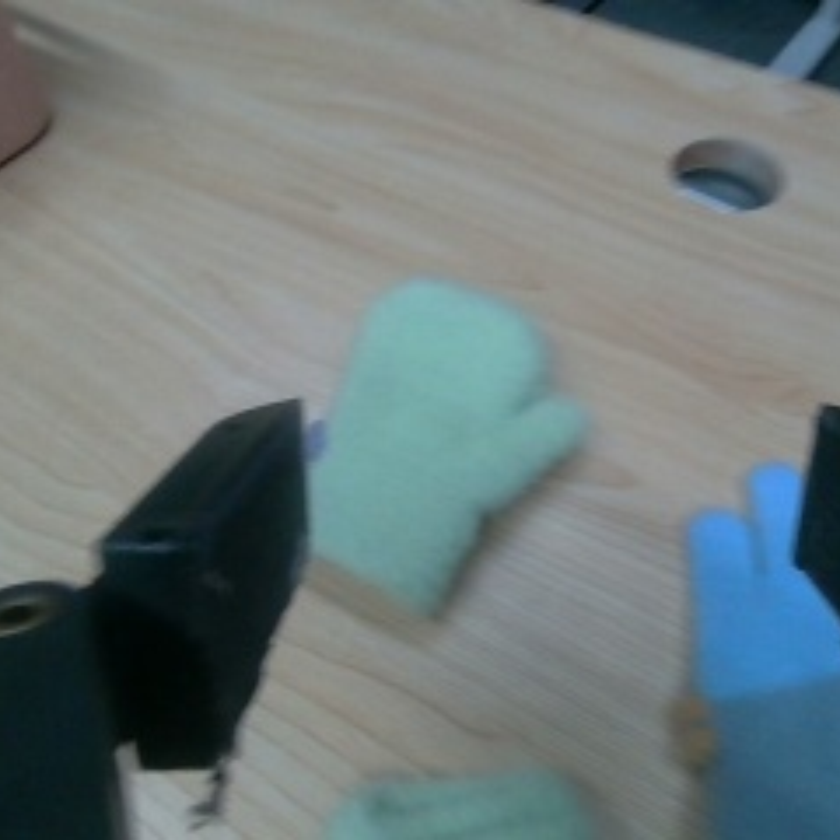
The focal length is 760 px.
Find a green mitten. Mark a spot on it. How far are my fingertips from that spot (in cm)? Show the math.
Where the fingertips would meet: pixel (538, 463), depth: about 11.2 cm
Green mitten: pixel (449, 428), depth: about 24.4 cm
Forward = object depth - fingertip depth = 24.4 - 11.2 = 13.2 cm
Right of the fingertips: about -1.8 cm
Down from the fingertips: about -0.3 cm
Total distance = sqrt(forward^2 + right^2 + down^2) = sqrt(13.2^2 + (-1.8)^2 + (-0.3)^2) = 13.3 cm
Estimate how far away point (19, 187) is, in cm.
33.7
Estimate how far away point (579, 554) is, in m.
0.241
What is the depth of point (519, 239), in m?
0.318
